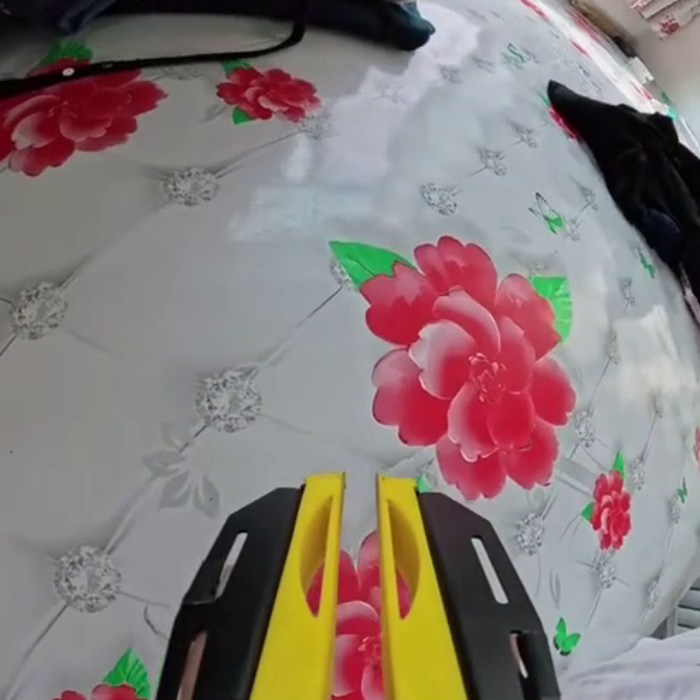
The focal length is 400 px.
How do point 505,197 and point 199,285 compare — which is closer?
point 199,285

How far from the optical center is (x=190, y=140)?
11.61 inches

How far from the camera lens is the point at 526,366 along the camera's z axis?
353 millimetres

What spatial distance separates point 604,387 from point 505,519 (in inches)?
8.85

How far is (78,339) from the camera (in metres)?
0.215

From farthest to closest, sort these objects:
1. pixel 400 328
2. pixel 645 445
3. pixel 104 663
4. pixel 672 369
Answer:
pixel 672 369 → pixel 645 445 → pixel 400 328 → pixel 104 663

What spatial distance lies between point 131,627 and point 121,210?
26.8 cm

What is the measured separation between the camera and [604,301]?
18.14 inches

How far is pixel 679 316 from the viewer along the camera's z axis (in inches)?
23.71

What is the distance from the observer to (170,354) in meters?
0.234

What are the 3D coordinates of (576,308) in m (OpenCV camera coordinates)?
(0.254, -0.062, 0.422)

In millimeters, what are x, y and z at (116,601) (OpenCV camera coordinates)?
(-137, 131, 172)

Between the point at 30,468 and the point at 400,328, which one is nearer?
the point at 30,468

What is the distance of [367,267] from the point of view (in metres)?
0.314

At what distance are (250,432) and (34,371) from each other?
0.140m

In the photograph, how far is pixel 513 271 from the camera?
0.390 metres

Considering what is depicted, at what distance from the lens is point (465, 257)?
0.365 m

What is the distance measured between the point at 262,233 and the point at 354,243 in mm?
72

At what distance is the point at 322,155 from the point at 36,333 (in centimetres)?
25.9

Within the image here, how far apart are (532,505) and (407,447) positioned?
138 mm

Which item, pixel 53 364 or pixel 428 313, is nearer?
pixel 53 364

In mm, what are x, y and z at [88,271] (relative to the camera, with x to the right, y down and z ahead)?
(-166, -61, 231)

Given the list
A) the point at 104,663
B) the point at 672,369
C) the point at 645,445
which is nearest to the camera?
the point at 104,663
